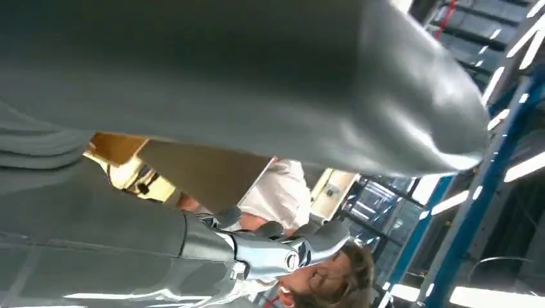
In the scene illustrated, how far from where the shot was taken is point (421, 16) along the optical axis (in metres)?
0.694

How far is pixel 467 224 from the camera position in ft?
12.031

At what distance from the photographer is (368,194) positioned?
540.5cm

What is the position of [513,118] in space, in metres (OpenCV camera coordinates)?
(3.578, -0.565, 4.099)

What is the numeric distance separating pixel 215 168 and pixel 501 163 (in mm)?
4900

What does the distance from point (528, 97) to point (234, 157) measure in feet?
17.330

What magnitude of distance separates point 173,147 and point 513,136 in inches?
206.82

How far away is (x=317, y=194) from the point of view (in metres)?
2.869

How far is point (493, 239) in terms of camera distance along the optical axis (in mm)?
3284

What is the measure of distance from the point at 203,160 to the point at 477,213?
14.469ft

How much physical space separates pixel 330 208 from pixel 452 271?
2.003 metres

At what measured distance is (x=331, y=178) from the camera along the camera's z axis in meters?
3.002

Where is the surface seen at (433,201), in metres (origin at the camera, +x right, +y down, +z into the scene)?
(3.018, 0.846, 5.193)

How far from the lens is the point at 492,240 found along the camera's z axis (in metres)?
3.266

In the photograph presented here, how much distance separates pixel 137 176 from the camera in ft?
1.799

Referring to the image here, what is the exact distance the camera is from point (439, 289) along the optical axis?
3373 millimetres

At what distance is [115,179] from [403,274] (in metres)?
5.395

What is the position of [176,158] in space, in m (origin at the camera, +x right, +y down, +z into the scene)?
(-0.162, 0.003, 0.468)
